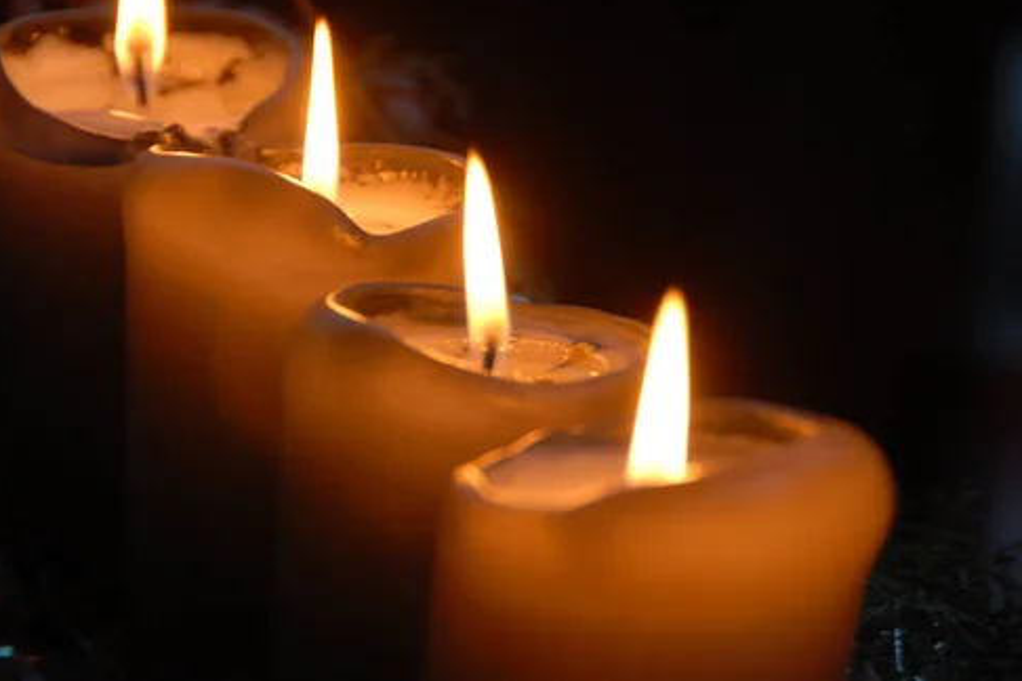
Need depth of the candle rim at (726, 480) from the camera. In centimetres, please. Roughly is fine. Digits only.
36
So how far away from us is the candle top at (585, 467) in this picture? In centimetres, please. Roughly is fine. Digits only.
38
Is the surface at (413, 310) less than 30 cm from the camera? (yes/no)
No
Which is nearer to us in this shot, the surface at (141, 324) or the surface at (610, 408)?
surface at (610, 408)
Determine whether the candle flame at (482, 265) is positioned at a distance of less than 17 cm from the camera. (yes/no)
No
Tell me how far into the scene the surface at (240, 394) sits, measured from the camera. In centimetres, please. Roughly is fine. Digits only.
46
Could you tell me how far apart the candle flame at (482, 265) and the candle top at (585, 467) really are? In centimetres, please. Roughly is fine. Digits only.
5
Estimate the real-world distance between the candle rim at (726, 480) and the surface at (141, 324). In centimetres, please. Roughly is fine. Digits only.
15
